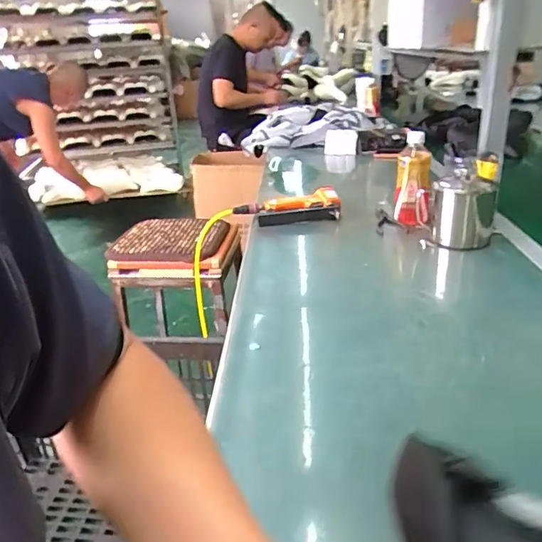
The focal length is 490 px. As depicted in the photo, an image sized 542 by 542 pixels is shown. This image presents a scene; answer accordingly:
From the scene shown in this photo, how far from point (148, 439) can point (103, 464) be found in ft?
0.109

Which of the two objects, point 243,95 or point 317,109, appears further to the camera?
point 243,95

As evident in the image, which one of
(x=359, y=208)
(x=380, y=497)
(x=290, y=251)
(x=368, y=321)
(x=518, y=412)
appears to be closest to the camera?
(x=380, y=497)

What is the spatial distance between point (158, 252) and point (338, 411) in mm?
1175

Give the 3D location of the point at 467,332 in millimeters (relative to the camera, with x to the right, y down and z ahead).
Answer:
(264, 83, 651)

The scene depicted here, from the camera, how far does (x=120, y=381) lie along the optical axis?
1.122ft

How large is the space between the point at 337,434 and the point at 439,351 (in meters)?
0.204

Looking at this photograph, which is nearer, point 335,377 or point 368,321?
point 335,377

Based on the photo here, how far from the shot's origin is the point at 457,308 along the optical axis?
0.716 meters

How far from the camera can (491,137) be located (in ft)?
3.379

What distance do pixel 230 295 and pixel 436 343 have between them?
0.990m

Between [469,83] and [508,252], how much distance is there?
6.705 ft

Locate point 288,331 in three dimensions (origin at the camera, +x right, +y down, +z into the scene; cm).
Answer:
(2.4, 8.4, 67.3)

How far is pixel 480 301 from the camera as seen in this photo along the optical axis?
0.745m

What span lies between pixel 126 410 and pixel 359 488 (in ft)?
0.755

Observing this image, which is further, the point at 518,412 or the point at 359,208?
the point at 359,208

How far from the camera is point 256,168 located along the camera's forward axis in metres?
2.428

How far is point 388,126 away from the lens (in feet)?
5.280

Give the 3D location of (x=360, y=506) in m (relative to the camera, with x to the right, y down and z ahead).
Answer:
(0.079, 0.206, 0.426)

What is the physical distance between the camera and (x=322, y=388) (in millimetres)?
556

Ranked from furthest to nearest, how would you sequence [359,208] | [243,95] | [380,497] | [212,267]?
[243,95] > [212,267] > [359,208] > [380,497]

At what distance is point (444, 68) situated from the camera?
244.6 centimetres

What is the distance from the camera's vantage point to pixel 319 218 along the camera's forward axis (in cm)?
106.8
